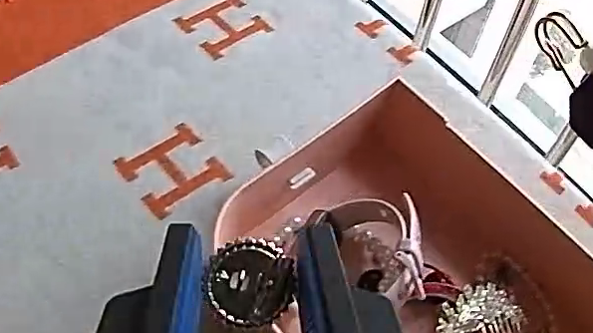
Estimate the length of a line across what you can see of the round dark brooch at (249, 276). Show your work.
Real size: about 1.9 cm
Endpoints: (249, 237), (249, 329)
Apparent size = 329 - 237 = 92 px
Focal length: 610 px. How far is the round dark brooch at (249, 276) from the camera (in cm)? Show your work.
Distance from the camera = focal length * real size / apparent size = 610 * 1.9 / 92 = 12.6 cm
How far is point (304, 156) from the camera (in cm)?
27.6
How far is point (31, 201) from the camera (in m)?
0.305
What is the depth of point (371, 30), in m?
0.387
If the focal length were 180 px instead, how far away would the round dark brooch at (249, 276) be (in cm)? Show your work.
Distance from the camera = focal length * real size / apparent size = 180 * 1.9 / 92 = 3.7 cm
